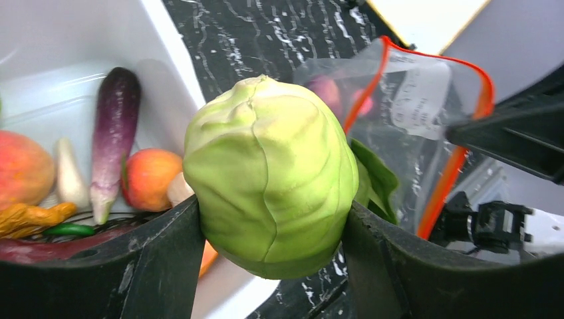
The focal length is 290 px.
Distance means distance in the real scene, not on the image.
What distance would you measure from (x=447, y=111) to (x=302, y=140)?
0.181 metres

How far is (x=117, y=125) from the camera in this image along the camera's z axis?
305 mm

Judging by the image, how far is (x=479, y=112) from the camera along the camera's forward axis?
22.1 centimetres

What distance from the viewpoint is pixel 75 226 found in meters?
0.284

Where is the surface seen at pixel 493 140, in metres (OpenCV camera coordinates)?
(0.169, -0.017, 0.221)

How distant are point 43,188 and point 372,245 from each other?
29.8 centimetres

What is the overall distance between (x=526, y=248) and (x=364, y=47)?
0.449m

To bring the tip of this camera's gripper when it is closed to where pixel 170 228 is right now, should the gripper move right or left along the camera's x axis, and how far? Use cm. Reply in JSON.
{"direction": "left", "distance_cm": 3.3}

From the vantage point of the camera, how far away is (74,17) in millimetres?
251

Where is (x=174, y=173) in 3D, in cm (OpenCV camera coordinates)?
(-10.6, 1.1, 29.7)

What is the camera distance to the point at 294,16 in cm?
49.4

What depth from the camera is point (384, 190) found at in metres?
0.260

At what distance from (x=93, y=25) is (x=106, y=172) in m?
0.143

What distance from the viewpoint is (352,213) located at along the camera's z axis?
0.376 feet

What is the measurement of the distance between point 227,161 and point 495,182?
0.859 m

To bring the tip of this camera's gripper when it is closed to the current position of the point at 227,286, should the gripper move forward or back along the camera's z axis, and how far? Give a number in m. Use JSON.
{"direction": "forward", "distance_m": 0.107}

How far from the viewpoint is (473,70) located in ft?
0.715

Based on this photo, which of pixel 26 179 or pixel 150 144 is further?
pixel 150 144

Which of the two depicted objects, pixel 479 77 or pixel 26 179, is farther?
pixel 26 179

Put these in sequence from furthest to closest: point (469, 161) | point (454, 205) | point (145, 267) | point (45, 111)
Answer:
point (469, 161)
point (454, 205)
point (45, 111)
point (145, 267)

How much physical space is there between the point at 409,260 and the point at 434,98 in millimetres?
207

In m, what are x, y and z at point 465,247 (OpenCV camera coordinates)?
(0.376, 0.170, 0.567)

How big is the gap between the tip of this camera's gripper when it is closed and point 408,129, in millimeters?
163

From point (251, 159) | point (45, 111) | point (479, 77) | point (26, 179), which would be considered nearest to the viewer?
point (251, 159)

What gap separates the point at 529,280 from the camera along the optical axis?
3.7 centimetres

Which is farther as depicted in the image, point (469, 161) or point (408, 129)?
point (469, 161)

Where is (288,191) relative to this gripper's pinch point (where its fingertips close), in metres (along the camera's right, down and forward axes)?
(0.006, -0.009, -0.048)
